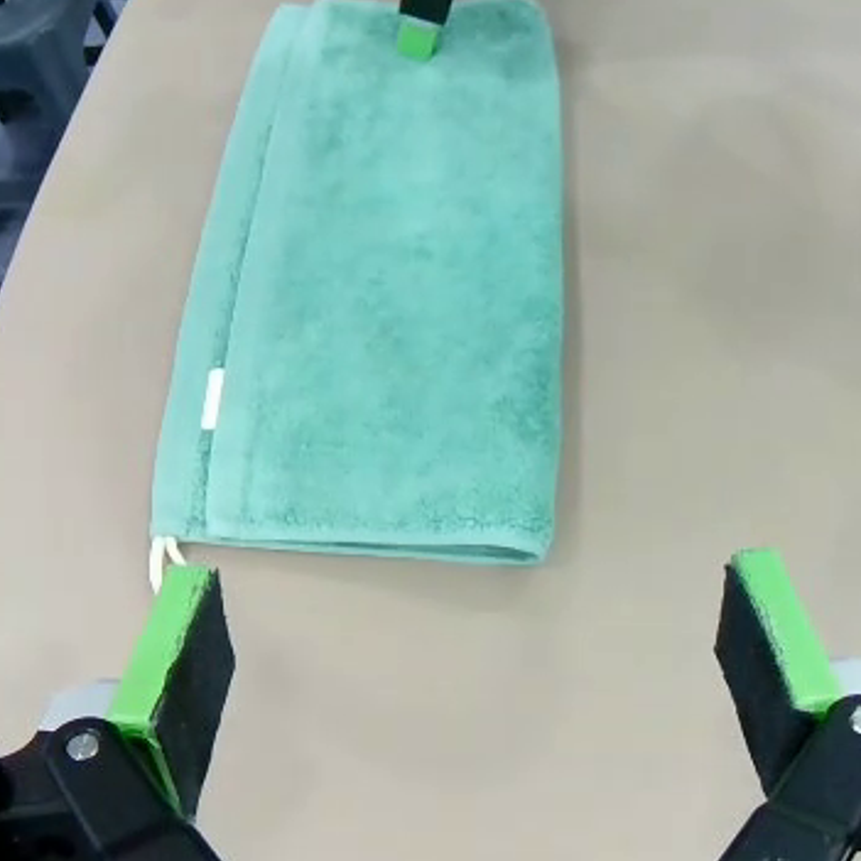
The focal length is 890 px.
How wide is the cloth @ [374, 315], so I know how far to open the claw (cm)? Leave out the unit.
Answer:
18.5
Which is closer to where the photo was taken from, the cloth @ [374, 315] or the stool?
Answer:
cloth
